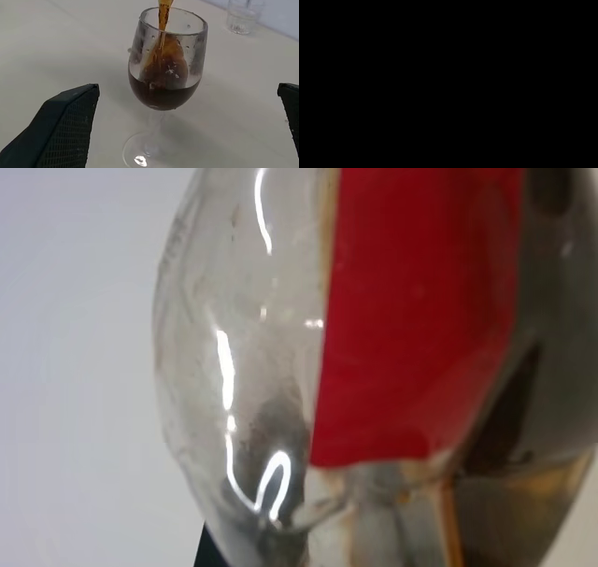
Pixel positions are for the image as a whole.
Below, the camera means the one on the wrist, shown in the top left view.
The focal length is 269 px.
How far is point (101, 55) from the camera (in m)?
0.46
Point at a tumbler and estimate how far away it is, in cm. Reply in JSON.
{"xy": [243, 12], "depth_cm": 58.7}
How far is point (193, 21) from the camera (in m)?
0.23
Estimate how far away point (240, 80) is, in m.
0.45
